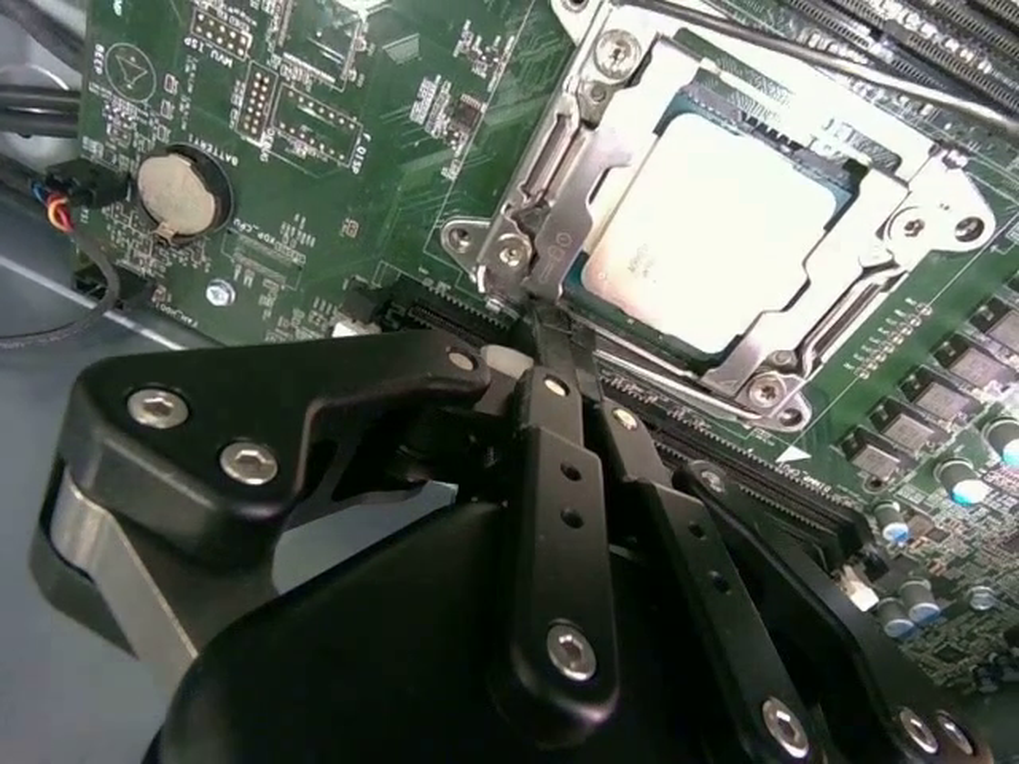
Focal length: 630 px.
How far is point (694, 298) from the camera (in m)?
0.140
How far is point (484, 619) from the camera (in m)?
0.070
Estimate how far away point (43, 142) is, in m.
0.173
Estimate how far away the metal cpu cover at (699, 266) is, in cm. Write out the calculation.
True span ≈ 7.3 cm
Edge pixels: (643, 376), (803, 66)
Span in the image = √((803 - 643)² + (376 - 66)²) = 349 px
Depth = focal length · true span / span in the image = 630 · 7.3 / 349 = 13.2 cm
